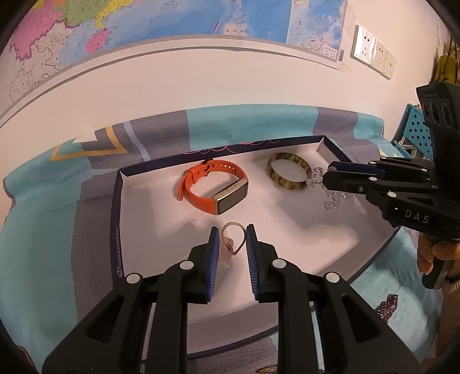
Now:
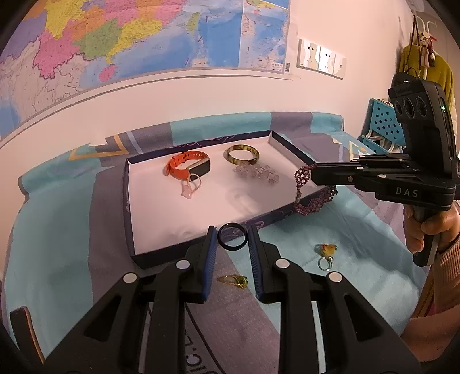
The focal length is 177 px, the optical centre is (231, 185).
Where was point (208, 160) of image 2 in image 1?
[245, 182]
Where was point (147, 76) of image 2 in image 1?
[155, 44]
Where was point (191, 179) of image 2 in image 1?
[219, 213]
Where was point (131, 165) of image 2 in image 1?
[126, 179]
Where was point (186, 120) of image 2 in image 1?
[209, 108]
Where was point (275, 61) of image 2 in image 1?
[329, 45]
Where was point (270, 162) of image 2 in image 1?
hidden
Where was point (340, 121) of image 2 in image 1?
[381, 126]
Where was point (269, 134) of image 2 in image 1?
[321, 140]
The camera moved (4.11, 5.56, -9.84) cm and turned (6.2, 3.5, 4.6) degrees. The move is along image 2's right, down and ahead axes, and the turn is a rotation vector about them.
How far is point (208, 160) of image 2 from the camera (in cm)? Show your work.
In image 1: (245, 182)
Lens distortion: small
Without the rotation = (245, 182) rotated by (-6.2, -3.5, -4.6) degrees = (235, 200)
Shift in y = 200 − 160 = 40 px
Pixels from centre = 200 − 185 = 15 px
Depth = (focal length × move down − pixels from centre × move ahead) / shift = (177 × 5.56 − 15 × (-9.84)) / 40 = (984.12 − (-147.6)) / 40 = 1131.72 / 40 = 28.3 cm
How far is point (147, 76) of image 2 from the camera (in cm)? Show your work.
In image 1: (155, 44)
Lens distortion: too large to triangulate
Estimated depth ≈ 26.6 cm
